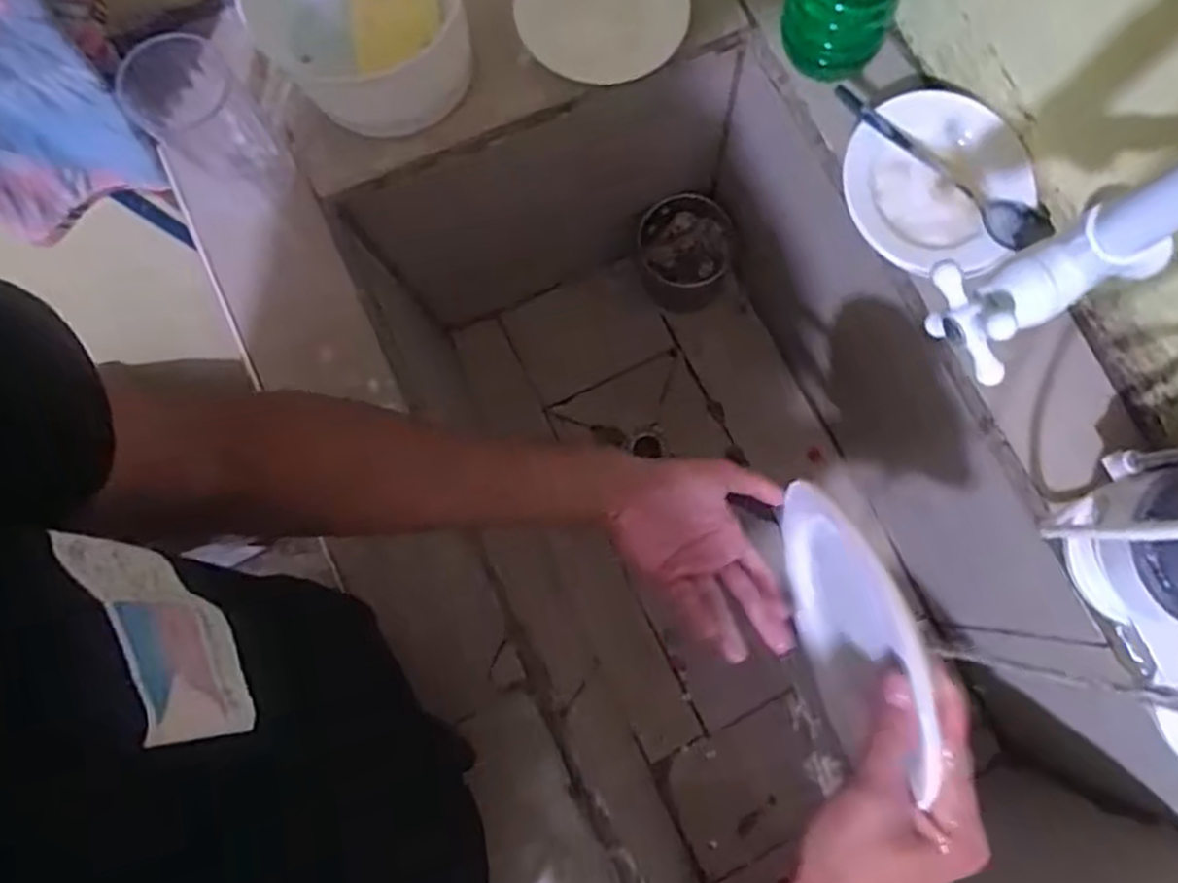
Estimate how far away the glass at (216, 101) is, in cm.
59.4
